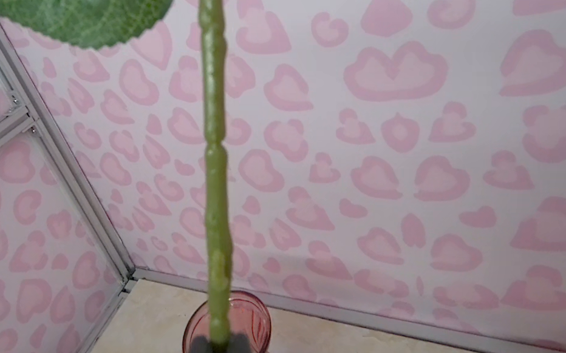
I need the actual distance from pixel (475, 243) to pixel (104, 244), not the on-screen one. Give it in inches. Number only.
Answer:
26.4
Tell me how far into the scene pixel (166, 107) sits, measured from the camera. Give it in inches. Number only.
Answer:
23.1
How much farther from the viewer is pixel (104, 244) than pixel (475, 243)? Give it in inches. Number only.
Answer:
10.9
